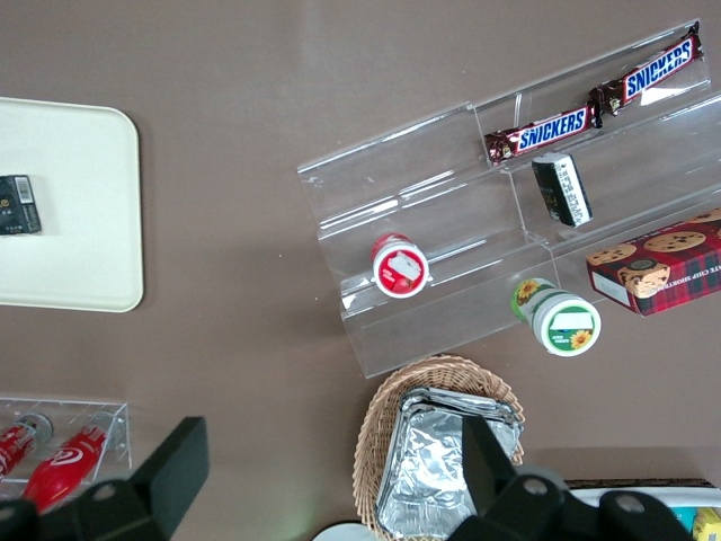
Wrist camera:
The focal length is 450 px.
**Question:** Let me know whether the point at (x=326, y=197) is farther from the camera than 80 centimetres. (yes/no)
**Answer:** no

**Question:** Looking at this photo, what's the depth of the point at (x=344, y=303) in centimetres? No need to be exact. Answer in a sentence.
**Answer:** The camera sees the point at (x=344, y=303) at a depth of 58 centimetres.

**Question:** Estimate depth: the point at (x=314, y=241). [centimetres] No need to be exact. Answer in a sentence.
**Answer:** From the lens, the point at (x=314, y=241) is about 59 centimetres away.

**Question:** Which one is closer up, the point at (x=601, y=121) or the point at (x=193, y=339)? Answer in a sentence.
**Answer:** When the point at (x=601, y=121) and the point at (x=193, y=339) are compared by distance to the camera, the closer is the point at (x=601, y=121).

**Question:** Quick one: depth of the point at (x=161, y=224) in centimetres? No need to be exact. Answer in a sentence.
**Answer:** The camera sees the point at (x=161, y=224) at a depth of 58 centimetres.

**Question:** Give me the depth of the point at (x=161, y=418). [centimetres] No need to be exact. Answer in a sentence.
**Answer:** The point at (x=161, y=418) is at a depth of 65 centimetres.

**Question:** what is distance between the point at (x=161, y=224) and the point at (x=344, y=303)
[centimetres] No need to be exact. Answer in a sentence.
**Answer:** Measured point to point, the point at (x=161, y=224) and the point at (x=344, y=303) are 26 centimetres apart.

